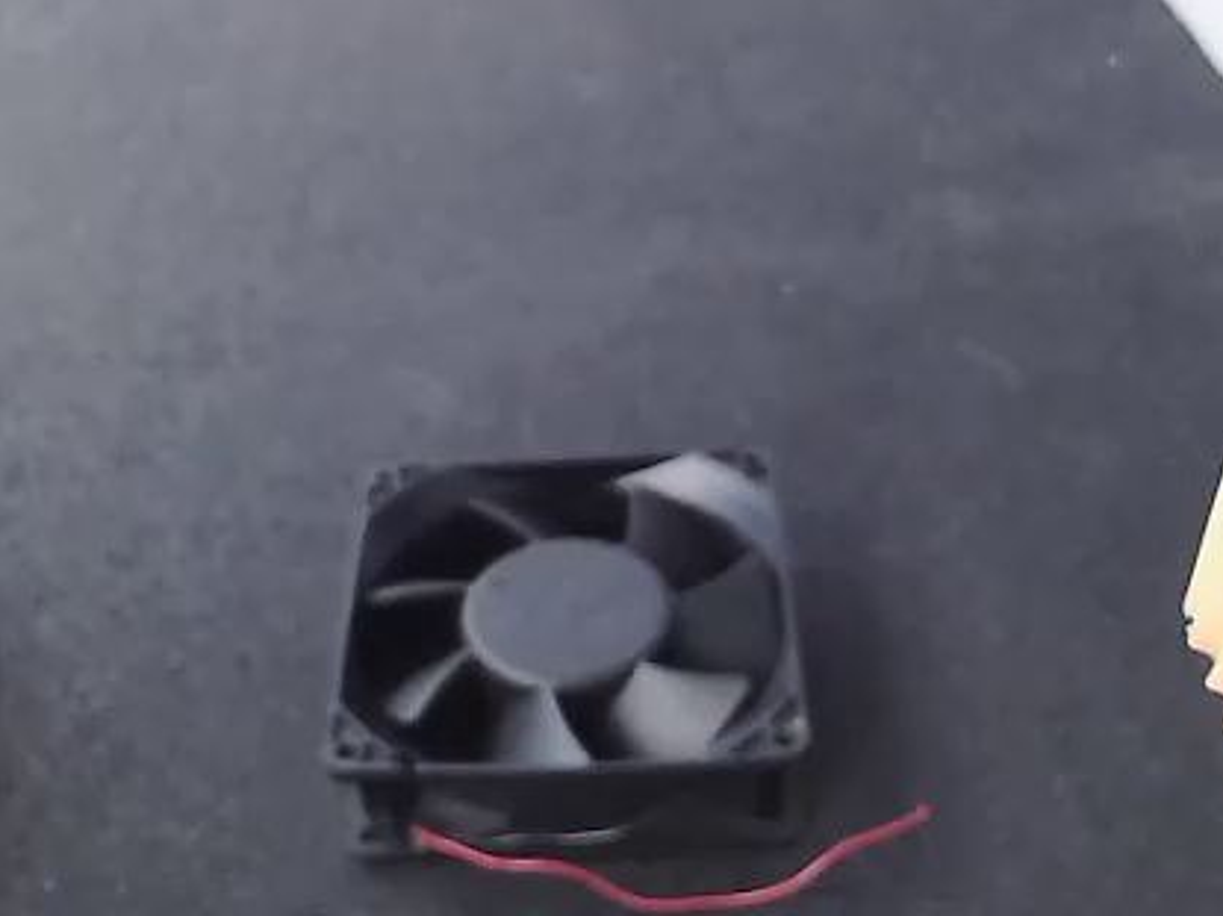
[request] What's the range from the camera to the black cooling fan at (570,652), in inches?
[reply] Depth: 12.4in.
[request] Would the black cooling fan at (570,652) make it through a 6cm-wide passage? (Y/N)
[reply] N.
